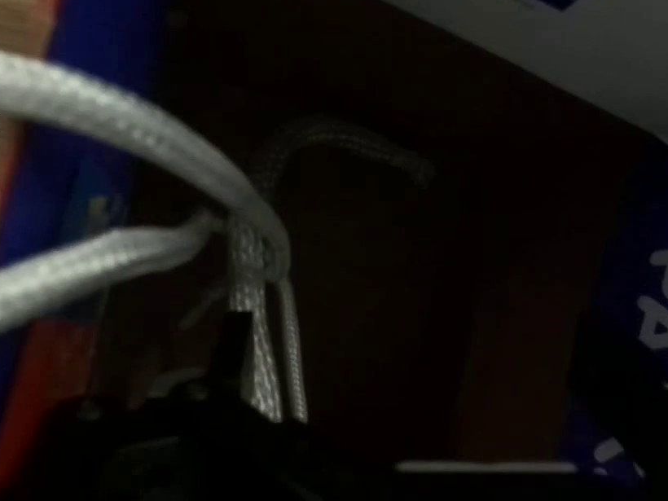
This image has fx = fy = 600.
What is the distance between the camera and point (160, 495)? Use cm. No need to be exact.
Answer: Looks like 11 centimeters.
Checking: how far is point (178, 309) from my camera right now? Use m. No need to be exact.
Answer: The depth is 0.31 meters.
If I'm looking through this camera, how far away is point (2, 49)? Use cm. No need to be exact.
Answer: 28 centimeters.
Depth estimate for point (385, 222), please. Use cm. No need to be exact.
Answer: I'd estimate 33 centimeters.
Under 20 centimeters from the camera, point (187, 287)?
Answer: no
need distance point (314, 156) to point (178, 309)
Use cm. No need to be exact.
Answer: I'd say 11 centimeters.
